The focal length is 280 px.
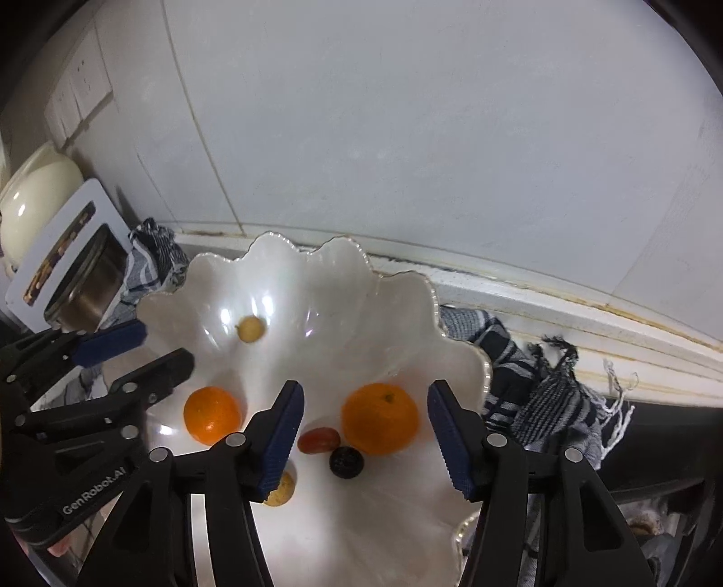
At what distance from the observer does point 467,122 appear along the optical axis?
113 millimetres

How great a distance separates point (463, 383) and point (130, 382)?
169 mm

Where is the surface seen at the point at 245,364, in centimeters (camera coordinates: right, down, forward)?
(-9.9, 4.4, 21.1)

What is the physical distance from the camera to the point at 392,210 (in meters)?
0.180

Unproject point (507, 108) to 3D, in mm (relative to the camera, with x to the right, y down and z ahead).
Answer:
(70, -101, 98)

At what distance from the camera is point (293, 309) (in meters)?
0.214

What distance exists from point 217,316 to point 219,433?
95 millimetres

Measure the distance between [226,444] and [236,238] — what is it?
23.0 cm

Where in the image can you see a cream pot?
(36, 194)

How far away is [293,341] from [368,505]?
0.135m

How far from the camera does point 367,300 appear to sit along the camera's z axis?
0.197 meters

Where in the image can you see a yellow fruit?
(279, 490)

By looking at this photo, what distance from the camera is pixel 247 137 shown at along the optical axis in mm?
154

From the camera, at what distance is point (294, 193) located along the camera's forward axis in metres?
0.191

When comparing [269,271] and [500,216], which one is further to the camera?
[269,271]

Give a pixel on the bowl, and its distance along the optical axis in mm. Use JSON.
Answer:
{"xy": [316, 280], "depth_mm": 206}

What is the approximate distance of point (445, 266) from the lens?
0.681ft

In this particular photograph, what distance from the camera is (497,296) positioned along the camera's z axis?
195mm

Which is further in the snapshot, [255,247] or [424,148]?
[255,247]

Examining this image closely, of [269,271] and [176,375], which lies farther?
[269,271]
